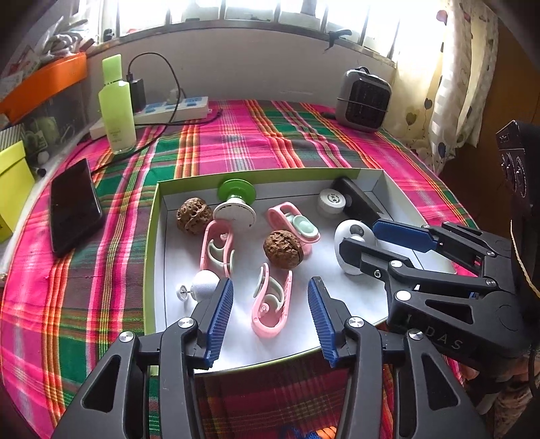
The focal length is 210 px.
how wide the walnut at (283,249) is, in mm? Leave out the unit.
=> 25
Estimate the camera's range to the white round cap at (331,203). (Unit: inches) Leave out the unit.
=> 7.3
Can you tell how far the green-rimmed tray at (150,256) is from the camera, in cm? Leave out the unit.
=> 11.7
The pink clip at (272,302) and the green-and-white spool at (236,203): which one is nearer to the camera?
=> pink clip
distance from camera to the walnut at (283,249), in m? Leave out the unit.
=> 0.142
